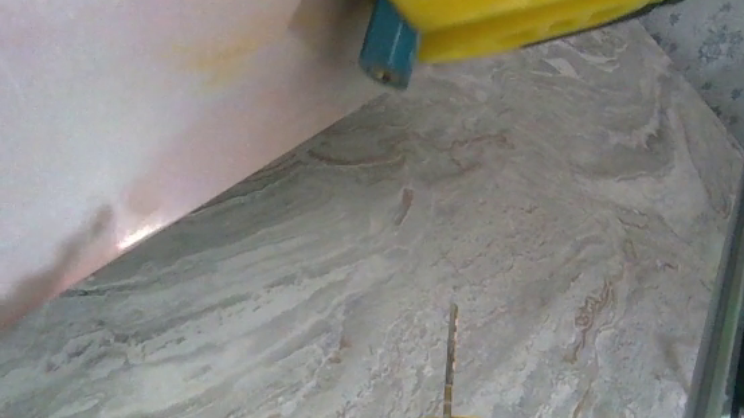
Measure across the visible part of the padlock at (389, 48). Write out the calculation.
Actual size ≈ 1.4 cm
Edges: (380, 82), (400, 15)
Size in the image = √((400 − 380)² + (82 − 15)²) = 70 px
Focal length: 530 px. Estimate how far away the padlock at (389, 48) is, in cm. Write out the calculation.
Depth = focal length × actual size / size in the image = 530 × 1.4 / 70 = 10.6 cm
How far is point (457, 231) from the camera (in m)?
0.266
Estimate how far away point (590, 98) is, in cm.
42.6
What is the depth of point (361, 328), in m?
0.209
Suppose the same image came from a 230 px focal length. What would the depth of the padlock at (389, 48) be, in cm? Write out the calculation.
Depth = focal length × actual size / size in the image = 230 × 1.4 / 70 = 4.6 cm
